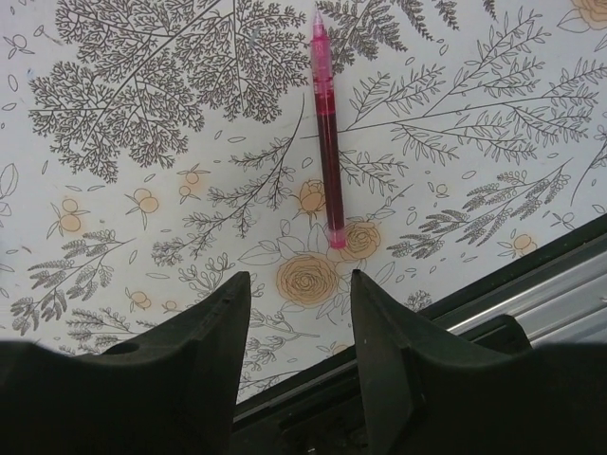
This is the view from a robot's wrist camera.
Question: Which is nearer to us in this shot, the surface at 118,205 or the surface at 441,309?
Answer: the surface at 118,205

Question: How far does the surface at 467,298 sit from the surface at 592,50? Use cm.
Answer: approximately 15.3 cm

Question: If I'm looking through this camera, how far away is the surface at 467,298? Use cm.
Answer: approximately 24.8 cm

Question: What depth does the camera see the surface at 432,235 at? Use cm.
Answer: approximately 22.5 cm

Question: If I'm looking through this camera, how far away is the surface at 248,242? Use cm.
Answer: approximately 22.2 cm

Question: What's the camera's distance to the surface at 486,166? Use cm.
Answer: approximately 20.7 cm

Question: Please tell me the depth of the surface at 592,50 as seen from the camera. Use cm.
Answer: approximately 18.3 cm

